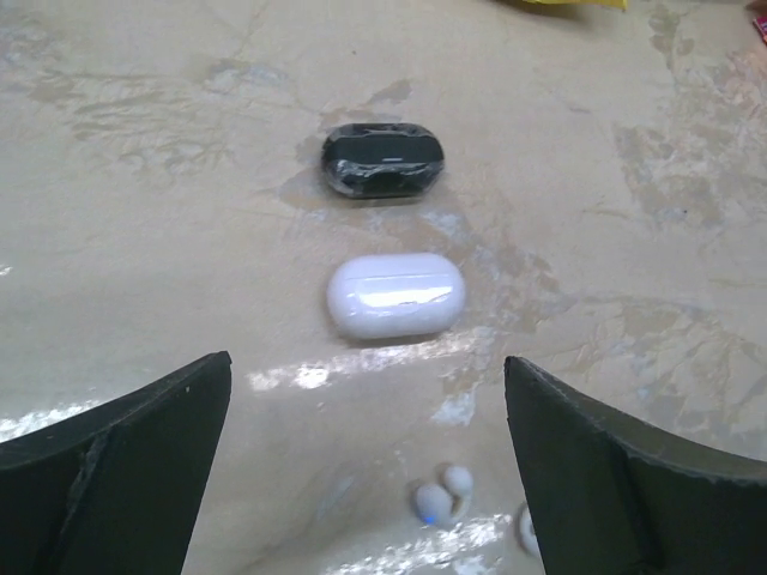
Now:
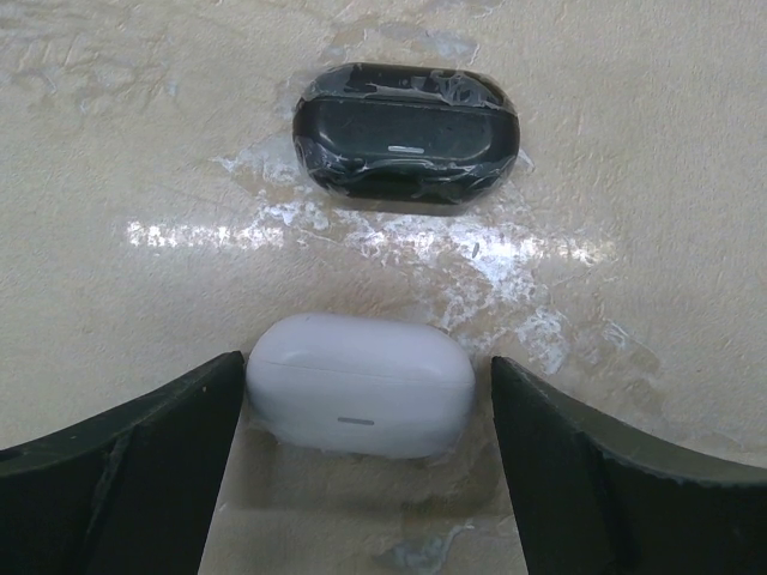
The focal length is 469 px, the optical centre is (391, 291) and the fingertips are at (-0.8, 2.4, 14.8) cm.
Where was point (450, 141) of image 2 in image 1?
[413, 153]
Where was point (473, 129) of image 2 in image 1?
[424, 146]
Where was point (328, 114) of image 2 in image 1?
[346, 147]
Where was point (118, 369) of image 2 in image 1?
[227, 329]
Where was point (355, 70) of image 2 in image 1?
[353, 125]
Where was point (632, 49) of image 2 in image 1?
[478, 115]
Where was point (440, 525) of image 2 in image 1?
[466, 383]
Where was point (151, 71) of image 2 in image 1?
[215, 145]
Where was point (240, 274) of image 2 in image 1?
[299, 254]
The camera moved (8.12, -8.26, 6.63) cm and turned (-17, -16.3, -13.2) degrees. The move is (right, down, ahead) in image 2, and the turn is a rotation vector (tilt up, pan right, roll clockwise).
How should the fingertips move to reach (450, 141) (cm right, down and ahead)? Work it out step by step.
In image 1: (413, 153)
Lens distortion: small
Corrected for the turn = (413, 153) rotated by (17, 16.3, 13.2) degrees = (625, -6)
Disparity in x = 625 - 450 = 175 px
Pixels from centre = 625 - 391 = 234 px
Depth = (focal length · move right - pixels from centre · move ahead) / disparity = (469 · 8.12 - 234 · 6.63) / 175 = (3808.28 - 1551.42) / 175 = 2256.86 / 175 = 12.9 cm
Right of the camera = (x - centre x) · depth / focal length = (450 - 391) · 12.9 / 469 = 1.6 cm
Down from the camera = (y - centre y) · depth / focal length = (141 - 291) · 12.9 / 469 = -4.1 cm
Offset = (right, down, depth) - fingertips = (1.6, -4.1, 12.9) - (-0.8, 2.4, 14.8) = (2.4, -6.5, -1.9) cm
Between the fingers? no
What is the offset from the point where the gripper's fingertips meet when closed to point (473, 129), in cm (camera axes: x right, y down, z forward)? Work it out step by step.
In image 1: (424, 146)
Lens distortion: small
Corrected for the turn = (424, 146) rotated by (17, 16.3, 13.2) degrees = (642, -15)
Disparity in x = 642 - 473 = 169 px
Pixels from centre = 642 - 391 = 251 px
Depth = (focal length · move right - pixels from centre · move ahead) / disparity = (469 · 8.12 - 251 · 6.63) / 169 = (3808.28 - 1664.13) / 169 = 2144.15 / 169 = 12.7 cm
Right of the camera = (x - centre x) · depth / focal length = (473 - 391) · 12.7 / 469 = 2.2 cm
Down from the camera = (y - centre y) · depth / focal length = (129 - 291) · 12.7 / 469 = -4.4 cm
Offset = (right, down, depth) - fingertips = (2.2, -4.4, 12.7) - (-0.8, 2.4, 14.8) = (3.0, -6.8, -2.1) cm
Between the fingers? no
